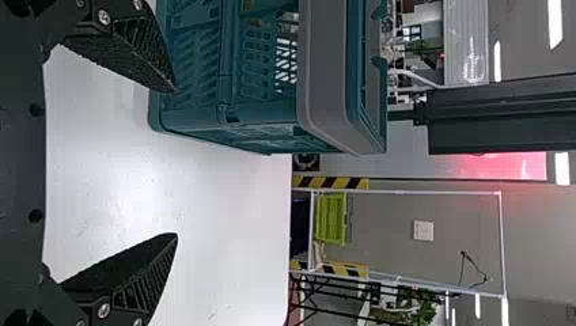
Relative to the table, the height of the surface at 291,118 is 0.181 metres.
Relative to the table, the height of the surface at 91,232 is 0.000 metres.
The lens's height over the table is 0.284 metres.
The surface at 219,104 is 0.102 metres above the table.
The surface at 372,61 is 0.228 metres above the table.
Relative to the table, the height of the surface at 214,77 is 0.088 metres.
